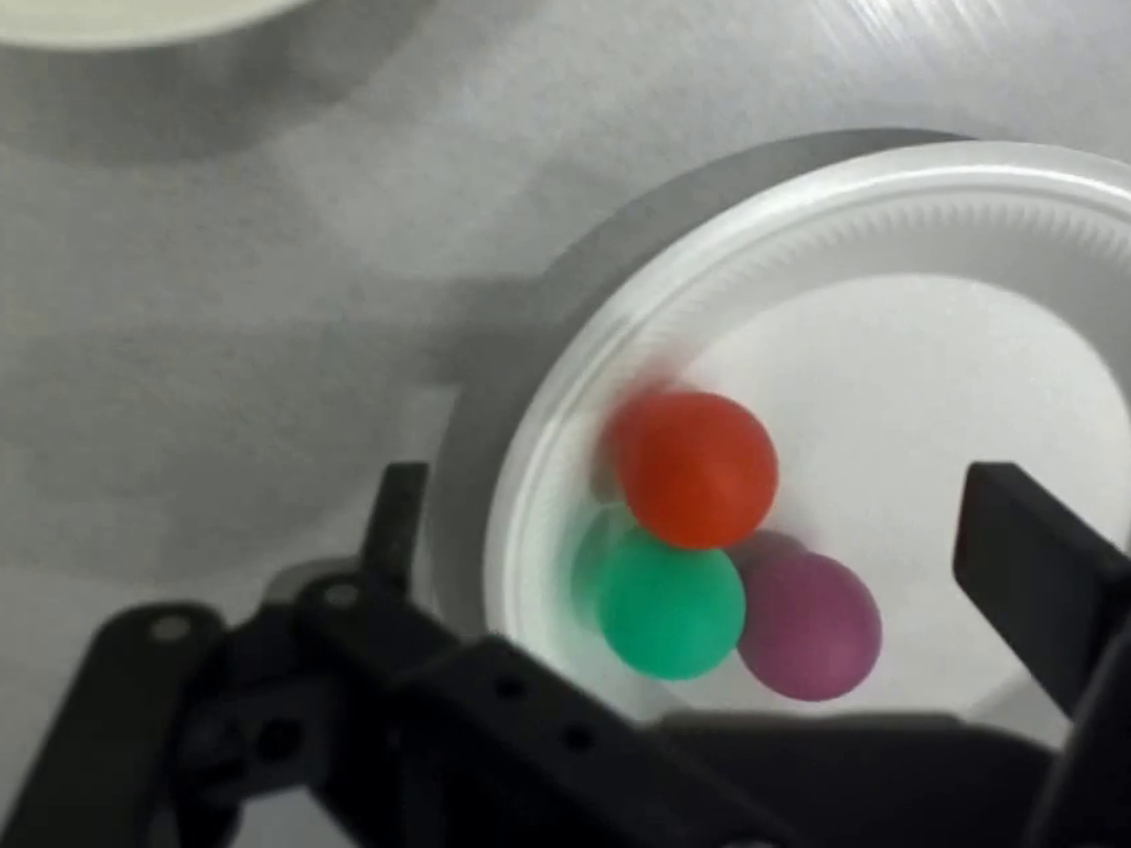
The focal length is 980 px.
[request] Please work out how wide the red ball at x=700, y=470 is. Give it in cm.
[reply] 4.5 cm wide.
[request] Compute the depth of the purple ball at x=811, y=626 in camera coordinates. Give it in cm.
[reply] 25.1 cm.
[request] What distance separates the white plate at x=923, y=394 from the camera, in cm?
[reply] It's about 26.6 cm away.
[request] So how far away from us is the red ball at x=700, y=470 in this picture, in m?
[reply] 0.228 m.
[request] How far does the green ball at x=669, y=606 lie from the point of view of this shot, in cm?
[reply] It's roughly 24.7 cm from the lens.
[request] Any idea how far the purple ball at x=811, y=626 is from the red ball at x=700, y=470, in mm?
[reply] 58 mm
